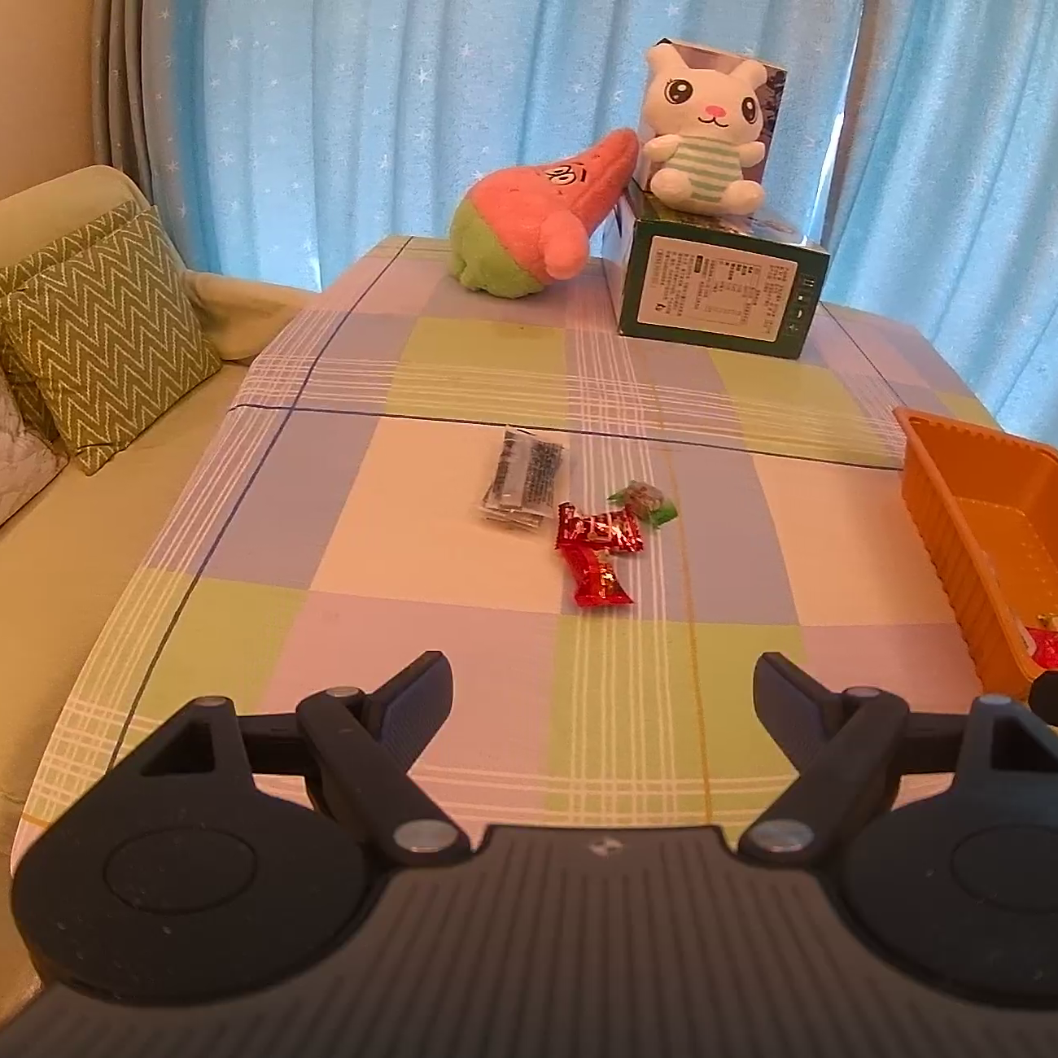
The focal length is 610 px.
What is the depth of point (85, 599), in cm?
60.4
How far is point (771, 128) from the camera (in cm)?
56.7
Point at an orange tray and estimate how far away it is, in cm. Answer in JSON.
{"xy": [942, 488], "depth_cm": 38.2}
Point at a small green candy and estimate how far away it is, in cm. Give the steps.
Pixel: (643, 500)
Edge pixels: (621, 488), (671, 519)
Size in the image = √((671 - 621)² + (519 - 488)²) = 59 px
Real size ≈ 4.0 cm
Depth = focal length × real size / size in the image = 610 × 4.0 / 59 = 41.4 cm
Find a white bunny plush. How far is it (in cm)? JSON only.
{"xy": [706, 134], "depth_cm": 49.6}
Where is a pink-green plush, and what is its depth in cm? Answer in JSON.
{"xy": [531, 223], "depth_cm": 56.7}
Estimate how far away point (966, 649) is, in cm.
36.0
